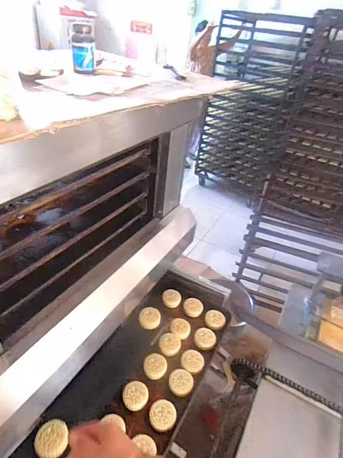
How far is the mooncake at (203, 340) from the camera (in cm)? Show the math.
Endpoints: (205, 327), (205, 351)
Actual span ~ 7.9 cm
Span in the image = 351 - 327 = 24 px
Focal length ~ 290 px
Distance = focal length * actual span / span in the image = 290 * 7.9 / 24 = 95.5 cm
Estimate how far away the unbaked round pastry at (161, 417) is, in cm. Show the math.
Endpoints: (162, 399), (162, 432)
Actual span ~ 9.0 cm
Span in the image = 432 - 399 = 33 px
Distance = focal length * actual span / span in the image = 290 * 9.0 / 33 = 79.1 cm
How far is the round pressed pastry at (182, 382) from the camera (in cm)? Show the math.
Endpoints: (181, 368), (181, 397)
Actual span ~ 8.5 cm
Span in the image = 397 - 368 = 29 px
Distance = focal length * actual span / span in the image = 290 * 8.5 / 29 = 85.0 cm
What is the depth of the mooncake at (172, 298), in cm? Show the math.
Endpoints: (161, 298), (181, 298)
Actual span ~ 7.6 cm
Span in the image = 181 - 161 = 20 px
Distance = focal length * actual span / span in the image = 290 * 7.6 / 20 = 110.2 cm
